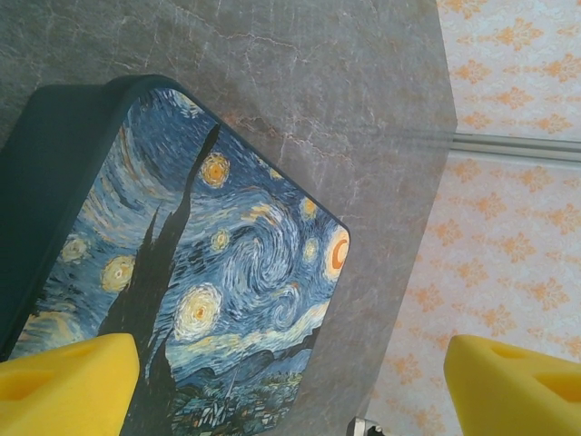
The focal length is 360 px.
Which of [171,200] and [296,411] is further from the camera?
[296,411]

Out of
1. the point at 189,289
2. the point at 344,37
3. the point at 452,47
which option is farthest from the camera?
the point at 452,47

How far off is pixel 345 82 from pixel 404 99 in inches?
6.43

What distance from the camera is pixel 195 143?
118 mm

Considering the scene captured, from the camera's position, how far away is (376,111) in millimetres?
403

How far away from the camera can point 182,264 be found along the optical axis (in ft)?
0.413

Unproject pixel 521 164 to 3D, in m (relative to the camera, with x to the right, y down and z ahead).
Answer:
(0.471, -0.108, 0.708)

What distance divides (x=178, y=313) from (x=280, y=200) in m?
0.066

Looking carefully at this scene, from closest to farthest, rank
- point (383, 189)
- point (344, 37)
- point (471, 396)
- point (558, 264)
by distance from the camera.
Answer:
point (471, 396) < point (344, 37) < point (383, 189) < point (558, 264)

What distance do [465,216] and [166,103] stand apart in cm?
74.1

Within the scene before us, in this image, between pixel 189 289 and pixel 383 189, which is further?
pixel 383 189

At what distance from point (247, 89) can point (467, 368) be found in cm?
20.6

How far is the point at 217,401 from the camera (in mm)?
158

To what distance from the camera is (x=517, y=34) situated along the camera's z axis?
1.622 feet

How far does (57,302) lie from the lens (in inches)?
3.71

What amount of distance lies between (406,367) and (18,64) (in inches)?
28.43

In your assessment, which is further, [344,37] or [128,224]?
[344,37]

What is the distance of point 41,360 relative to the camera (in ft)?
0.245

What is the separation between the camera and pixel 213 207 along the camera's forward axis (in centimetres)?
13.2

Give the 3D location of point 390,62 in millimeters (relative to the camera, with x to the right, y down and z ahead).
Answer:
(120, -179, 407)

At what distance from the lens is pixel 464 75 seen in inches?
23.75

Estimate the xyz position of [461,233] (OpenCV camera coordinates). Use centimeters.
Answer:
(35.5, 3.0, 71.9)

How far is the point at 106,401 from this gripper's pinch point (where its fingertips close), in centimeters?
4.4

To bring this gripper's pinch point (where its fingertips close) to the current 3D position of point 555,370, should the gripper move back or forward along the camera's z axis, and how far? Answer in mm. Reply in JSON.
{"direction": "back", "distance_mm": 22}

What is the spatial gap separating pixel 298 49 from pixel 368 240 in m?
0.270

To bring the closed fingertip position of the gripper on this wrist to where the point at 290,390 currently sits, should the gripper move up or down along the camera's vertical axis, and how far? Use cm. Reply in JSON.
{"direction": "down", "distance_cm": 6.8}

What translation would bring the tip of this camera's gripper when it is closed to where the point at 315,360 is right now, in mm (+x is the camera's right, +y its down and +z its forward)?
(33, 129, 320)
